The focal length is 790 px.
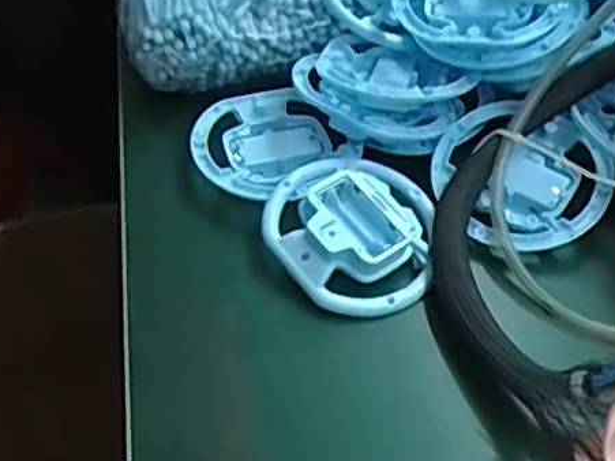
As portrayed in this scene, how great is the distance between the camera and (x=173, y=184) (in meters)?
0.507

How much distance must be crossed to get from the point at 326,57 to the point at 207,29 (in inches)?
3.31

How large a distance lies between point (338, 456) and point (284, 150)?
0.216 metres

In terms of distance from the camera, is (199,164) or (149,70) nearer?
(199,164)

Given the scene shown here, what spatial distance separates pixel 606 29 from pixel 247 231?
0.271m

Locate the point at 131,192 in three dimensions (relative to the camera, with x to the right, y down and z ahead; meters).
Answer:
(-0.116, -0.025, 0.525)

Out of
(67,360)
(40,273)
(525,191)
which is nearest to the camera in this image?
(525,191)

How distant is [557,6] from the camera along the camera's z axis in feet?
1.570

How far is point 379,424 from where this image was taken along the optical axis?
38.3 centimetres

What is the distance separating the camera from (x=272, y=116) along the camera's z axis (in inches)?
20.99

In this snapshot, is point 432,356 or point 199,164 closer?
point 432,356

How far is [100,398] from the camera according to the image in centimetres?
106.8

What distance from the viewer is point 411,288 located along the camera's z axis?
43.8 cm

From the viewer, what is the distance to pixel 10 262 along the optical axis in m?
0.848

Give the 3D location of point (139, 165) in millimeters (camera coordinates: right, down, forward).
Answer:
(-112, -43, 533)

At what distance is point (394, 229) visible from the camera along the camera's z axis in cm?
44.4

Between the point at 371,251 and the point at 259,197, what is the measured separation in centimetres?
7.9

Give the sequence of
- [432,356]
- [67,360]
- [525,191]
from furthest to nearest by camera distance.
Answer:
[67,360], [525,191], [432,356]

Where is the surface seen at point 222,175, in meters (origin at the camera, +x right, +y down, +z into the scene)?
(-0.051, -0.034, 0.483)

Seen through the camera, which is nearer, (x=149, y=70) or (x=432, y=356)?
(x=432, y=356)

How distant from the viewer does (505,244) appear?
18.08 inches

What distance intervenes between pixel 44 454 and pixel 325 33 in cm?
80.1

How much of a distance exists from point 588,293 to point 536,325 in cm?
6.4
